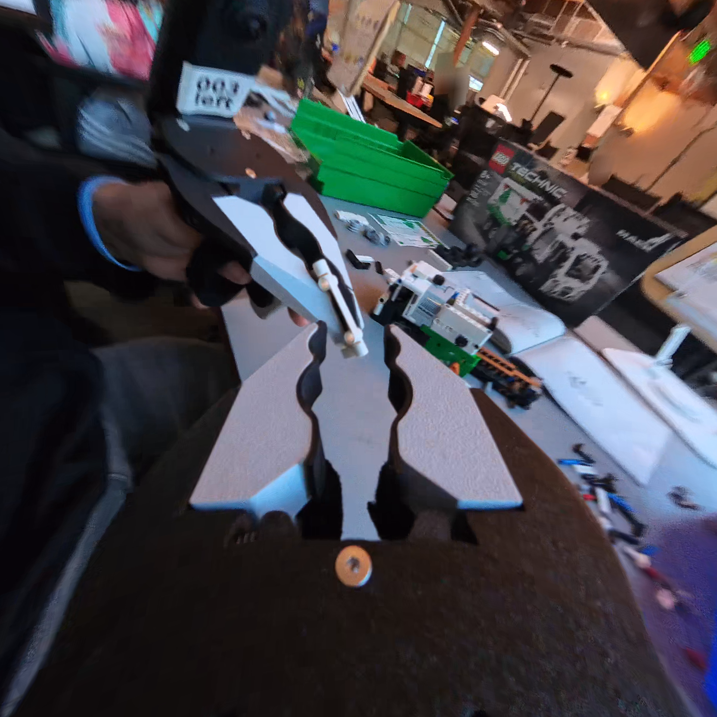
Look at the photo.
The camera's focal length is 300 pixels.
I'm trying to tell which is farther from the camera, point (188,255) or point (322,3). point (322,3)
Calculate the distance from point (691,54) to point (173,174). (Unit: inches) Just the number. 307.3
Which of point (173,174) and point (691,54) is at the front, depth-wise? point (173,174)
Give the depth of point (229,445) relative to the camera. (Unit: inches) Just the number. 3.0
Depth reading at point (596,394)? (Unit: inches) Just the number. 16.3
Report the depth value at point (664,29). (Unit: inches) Just the number. 168.3
Measure how far point (322,3) and point (664,29) are from each other. (Unit: inches) Just the number. 254.6
